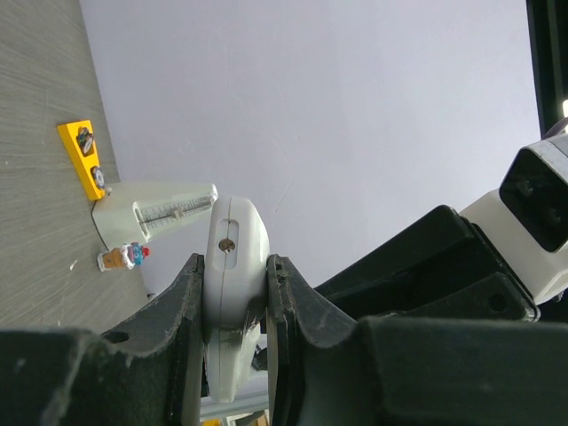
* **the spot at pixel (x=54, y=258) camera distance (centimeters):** 45
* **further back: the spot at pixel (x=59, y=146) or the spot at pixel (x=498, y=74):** spot at pixel (x=498, y=74)
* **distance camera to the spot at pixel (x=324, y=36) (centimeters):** 83
